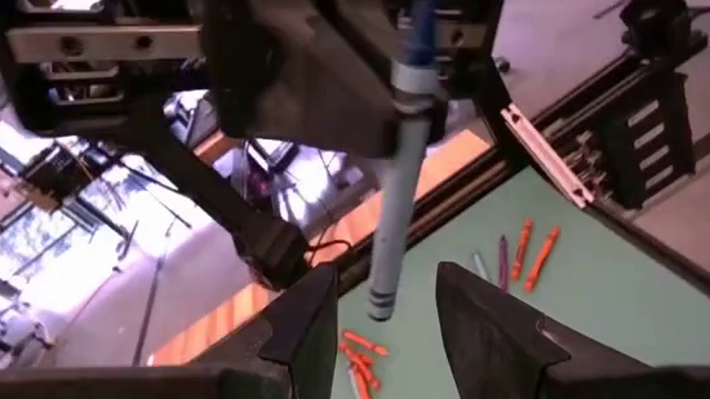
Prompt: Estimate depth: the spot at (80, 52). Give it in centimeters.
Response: 13.5

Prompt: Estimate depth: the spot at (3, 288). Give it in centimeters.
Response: 332.5

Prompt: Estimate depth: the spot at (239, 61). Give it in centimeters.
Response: 14.5

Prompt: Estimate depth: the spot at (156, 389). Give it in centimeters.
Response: 3.5

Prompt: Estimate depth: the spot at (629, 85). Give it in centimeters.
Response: 53.3

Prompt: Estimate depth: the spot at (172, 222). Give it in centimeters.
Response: 352.0

